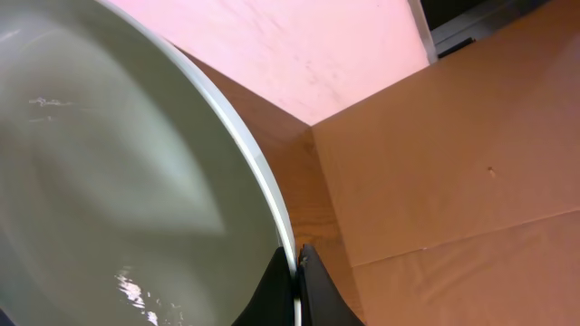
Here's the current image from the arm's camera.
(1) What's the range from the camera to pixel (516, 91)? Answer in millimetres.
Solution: 588 millimetres
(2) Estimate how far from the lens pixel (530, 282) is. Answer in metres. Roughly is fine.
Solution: 0.52 metres
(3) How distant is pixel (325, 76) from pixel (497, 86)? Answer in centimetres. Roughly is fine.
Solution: 36 centimetres
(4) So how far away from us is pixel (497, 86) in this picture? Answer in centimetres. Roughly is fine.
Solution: 61 centimetres
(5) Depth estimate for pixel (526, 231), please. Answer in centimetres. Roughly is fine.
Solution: 53 centimetres
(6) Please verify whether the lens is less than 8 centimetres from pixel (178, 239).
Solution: no
